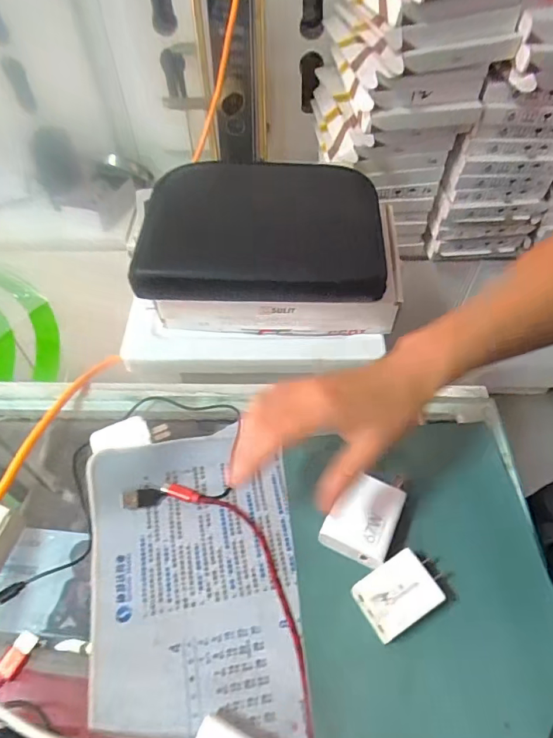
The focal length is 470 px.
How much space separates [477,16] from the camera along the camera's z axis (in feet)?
2.189

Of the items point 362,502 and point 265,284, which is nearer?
point 362,502

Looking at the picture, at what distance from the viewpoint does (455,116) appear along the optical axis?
30.24 inches

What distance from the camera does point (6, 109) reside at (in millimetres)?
1011

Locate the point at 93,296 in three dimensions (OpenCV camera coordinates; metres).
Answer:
(-0.440, -0.173, 1.128)

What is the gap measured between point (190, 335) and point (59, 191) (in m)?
0.780

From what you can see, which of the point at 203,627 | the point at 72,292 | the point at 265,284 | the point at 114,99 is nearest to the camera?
the point at 203,627

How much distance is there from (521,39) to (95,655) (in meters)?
0.894

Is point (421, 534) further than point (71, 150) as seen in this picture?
No

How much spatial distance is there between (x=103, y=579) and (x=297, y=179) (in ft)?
1.466

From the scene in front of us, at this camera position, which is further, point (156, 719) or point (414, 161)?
point (414, 161)

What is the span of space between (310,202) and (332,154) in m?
0.386

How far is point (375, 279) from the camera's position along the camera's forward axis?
456 mm

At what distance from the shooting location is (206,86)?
0.798 m

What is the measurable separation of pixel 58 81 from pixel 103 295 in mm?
467

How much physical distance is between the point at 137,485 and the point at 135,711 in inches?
5.90

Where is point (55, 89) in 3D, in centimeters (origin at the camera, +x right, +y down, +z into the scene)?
(-49.2, -62.2, 104.6)

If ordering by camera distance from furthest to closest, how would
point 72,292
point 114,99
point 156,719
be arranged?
point 72,292, point 114,99, point 156,719

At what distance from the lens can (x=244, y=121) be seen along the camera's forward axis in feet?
2.932

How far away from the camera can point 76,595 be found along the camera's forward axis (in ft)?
1.578

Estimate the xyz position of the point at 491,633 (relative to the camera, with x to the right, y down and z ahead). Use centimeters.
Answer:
(15.0, 18.4, 32.7)

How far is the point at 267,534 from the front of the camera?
1.208 ft

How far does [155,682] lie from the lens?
1.021 ft
